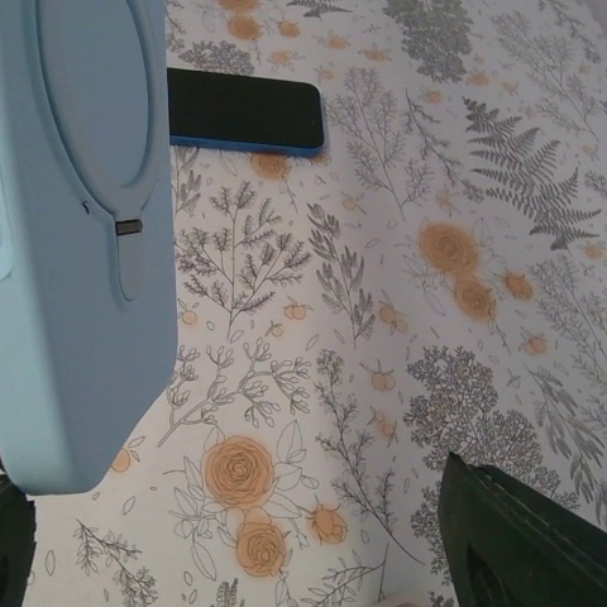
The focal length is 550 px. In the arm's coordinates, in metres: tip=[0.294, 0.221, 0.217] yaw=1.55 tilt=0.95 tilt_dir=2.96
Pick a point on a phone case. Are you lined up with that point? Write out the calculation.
Phone case: pixel (43, 66)
Spot straight below the gripper: (165, 562)
Error right in the picture ≈ -0.040 m
Error up in the picture ≈ 0.057 m
Picture right, in the arm's axes = (cos(yaw), sin(yaw)) = (cos(1.55), sin(1.55)) = (0.021, 1.000)
Picture up, in the arm's axes = (-sin(yaw), cos(yaw)) = (-1.000, 0.021)
Move = error right × picture right + error up × picture up = -0.040 × (0.021, 1.000) + 0.057 × (-1.000, 0.021) = (-0.058, -0.039) m
Goal = tip + move = (0.294, 0.221) + (-0.058, -0.039) = (0.236, 0.182) m
Distance to move = √((-0.058)² + (-0.039)²) = 0.070 m
Lined up (within 0.02 m)? 0.070 ≥ 0.02, so no
